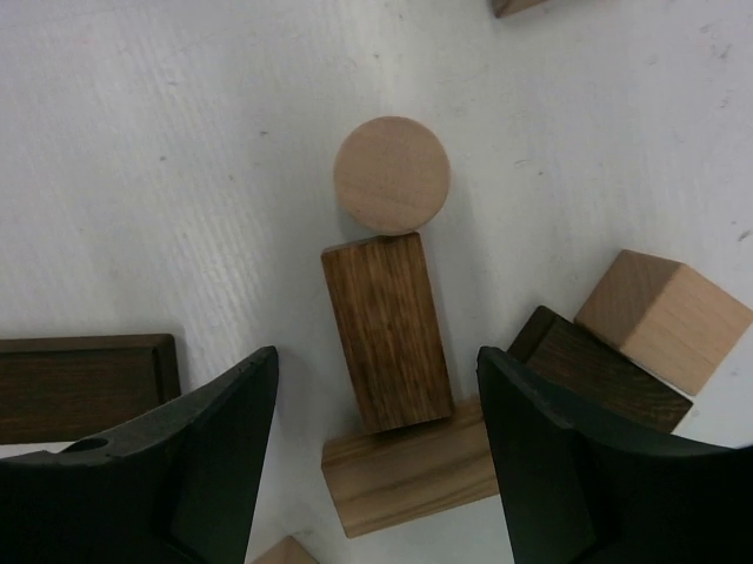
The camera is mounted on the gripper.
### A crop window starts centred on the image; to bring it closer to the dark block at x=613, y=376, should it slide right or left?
Right

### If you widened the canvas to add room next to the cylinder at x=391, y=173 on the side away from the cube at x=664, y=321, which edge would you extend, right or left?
Left

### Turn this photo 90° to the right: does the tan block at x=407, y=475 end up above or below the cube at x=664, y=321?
Above

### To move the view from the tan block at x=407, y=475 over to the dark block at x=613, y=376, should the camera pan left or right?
Right

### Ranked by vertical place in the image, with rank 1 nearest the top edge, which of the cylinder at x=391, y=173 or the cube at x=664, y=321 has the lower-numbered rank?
The cylinder

